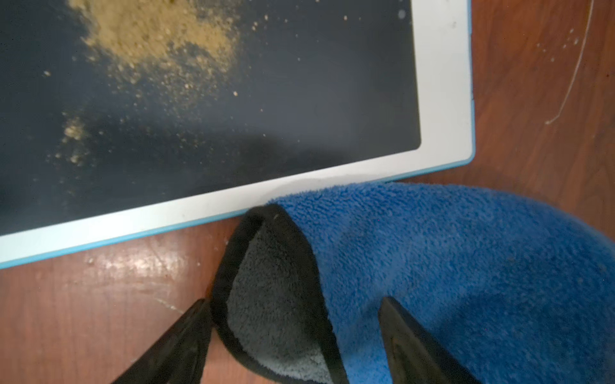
If the gripper's fingertips can go 120 millimeters, is the blue cloth located at (x=496, y=269) close enough to reach in a straight line? Return JSON. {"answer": true}
Would the tablet located at (x=193, y=109) be close enough for the gripper fingertips to reach if they can move at most 200 millimeters in a straight line? Return JSON. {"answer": true}
